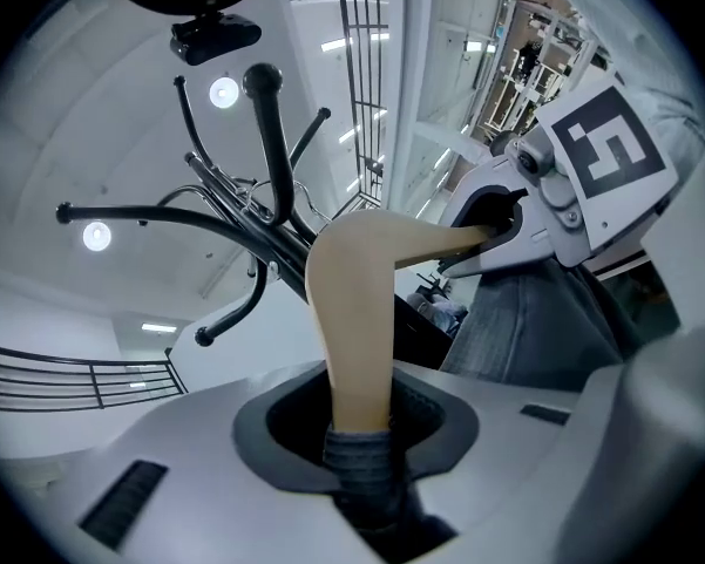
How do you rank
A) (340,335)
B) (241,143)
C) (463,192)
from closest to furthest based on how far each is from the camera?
(340,335)
(463,192)
(241,143)

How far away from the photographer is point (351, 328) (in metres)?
0.095

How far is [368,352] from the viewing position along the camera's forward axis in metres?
0.091

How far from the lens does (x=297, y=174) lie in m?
4.404

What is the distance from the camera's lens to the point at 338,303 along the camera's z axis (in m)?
0.096

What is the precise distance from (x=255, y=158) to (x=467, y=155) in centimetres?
441.0

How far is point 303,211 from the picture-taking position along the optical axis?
545.0 centimetres

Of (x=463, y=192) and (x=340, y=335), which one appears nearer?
(x=340, y=335)

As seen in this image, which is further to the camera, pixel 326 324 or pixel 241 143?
pixel 241 143

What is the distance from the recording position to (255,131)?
9.453ft

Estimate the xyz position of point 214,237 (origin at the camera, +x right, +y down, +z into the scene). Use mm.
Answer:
(-3613, -1138, 3846)

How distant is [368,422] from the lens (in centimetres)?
8.6

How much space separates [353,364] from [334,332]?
0.019 meters

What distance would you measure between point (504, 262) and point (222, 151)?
4752mm

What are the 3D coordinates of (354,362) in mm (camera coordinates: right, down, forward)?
(1, 43, 89)

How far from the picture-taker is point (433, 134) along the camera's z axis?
2.076 meters

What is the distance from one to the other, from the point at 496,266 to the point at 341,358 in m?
0.136

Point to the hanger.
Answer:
[352,316]
